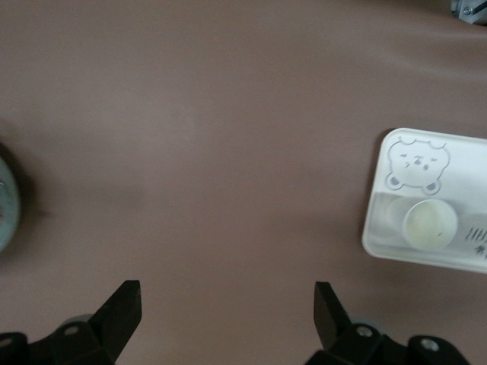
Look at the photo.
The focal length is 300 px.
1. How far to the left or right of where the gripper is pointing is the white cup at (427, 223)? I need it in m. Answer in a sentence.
The TCP must translate sideways to align with the white cup at (427, 223), by 0.276 meters right.
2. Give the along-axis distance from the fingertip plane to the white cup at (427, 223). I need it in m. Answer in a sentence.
Ignoring sideways offset, the white cup at (427, 223) is ahead of the fingertips along the tool axis by 0.265 meters.
